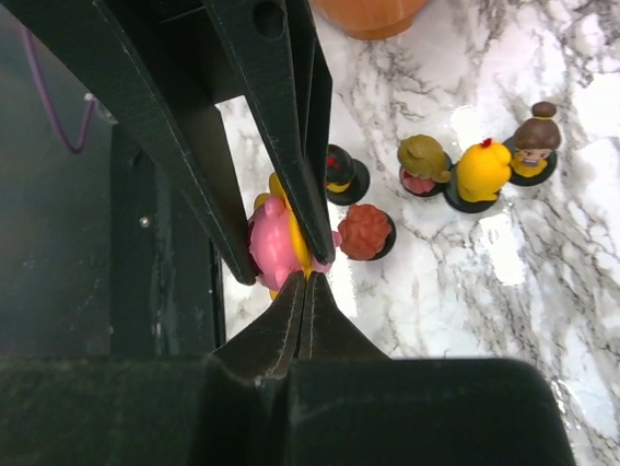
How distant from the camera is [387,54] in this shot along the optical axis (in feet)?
1.36

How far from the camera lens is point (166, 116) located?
12.4cm

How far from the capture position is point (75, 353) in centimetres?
46.8

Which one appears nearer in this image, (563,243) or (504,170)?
(504,170)

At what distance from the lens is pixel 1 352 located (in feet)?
1.66

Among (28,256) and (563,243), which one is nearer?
(563,243)

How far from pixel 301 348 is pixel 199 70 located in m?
0.12

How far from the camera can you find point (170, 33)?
0.451ft

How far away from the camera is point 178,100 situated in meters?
0.14

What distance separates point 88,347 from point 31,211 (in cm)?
20.0

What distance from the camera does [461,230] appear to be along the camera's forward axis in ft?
1.16

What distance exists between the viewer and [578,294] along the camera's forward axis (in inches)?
12.35

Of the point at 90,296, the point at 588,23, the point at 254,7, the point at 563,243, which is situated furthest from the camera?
the point at 90,296

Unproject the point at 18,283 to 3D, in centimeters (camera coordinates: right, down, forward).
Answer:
(-34.8, 6.1, 52.1)

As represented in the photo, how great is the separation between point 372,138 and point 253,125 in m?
0.13

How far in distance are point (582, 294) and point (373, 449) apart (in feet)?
1.14

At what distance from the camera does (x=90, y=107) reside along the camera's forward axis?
541mm

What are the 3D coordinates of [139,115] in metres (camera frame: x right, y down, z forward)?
(-0.049, -0.034, 0.123)

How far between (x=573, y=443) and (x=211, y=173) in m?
0.32

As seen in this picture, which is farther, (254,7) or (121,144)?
(121,144)

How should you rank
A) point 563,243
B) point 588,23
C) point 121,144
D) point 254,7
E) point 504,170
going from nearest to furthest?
point 254,7 → point 504,170 → point 563,243 → point 588,23 → point 121,144

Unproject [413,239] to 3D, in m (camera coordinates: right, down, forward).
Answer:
(0.089, 0.005, 0.367)

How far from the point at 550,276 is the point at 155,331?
36.5 centimetres
